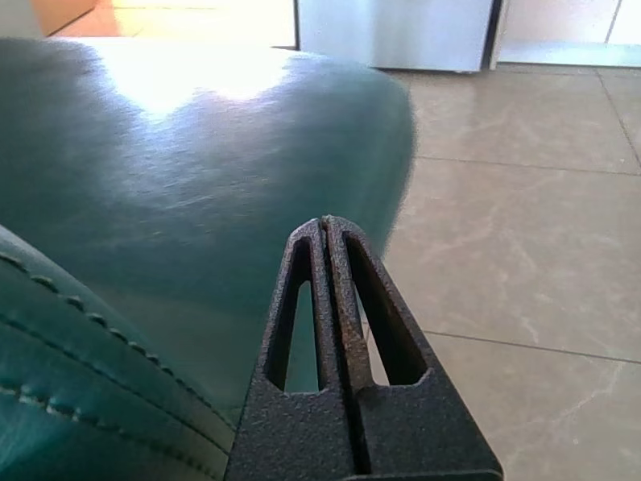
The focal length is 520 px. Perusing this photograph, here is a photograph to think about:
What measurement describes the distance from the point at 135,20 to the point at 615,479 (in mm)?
2337

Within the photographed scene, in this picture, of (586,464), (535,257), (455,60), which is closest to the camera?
(586,464)

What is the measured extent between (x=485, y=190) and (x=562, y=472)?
0.69m

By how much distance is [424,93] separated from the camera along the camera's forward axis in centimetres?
167.7

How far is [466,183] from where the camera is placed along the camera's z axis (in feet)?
4.26

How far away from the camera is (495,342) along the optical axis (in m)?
0.93

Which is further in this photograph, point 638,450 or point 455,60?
point 455,60

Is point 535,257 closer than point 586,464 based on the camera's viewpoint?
No

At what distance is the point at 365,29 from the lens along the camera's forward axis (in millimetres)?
1710

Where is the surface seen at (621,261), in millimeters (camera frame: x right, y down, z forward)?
(605, 42, 1080)

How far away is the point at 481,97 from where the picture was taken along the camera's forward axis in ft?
5.37

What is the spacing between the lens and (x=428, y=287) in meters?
1.03

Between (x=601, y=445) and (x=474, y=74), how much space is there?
1310 mm

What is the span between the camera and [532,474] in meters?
0.75

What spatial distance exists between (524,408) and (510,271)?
1.032 ft

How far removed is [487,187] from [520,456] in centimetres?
68.8

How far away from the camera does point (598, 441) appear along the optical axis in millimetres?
789

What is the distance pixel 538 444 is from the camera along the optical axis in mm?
786

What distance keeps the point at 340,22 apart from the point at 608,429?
55.12 inches

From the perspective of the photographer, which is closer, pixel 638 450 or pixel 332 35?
pixel 638 450

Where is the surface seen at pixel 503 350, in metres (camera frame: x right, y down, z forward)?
(0.317, 0.192, 0.918)

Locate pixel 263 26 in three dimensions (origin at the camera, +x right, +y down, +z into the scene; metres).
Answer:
(-0.234, -0.868, 2.090)

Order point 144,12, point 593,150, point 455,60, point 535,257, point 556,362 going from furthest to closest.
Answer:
point 144,12 → point 455,60 → point 593,150 → point 535,257 → point 556,362
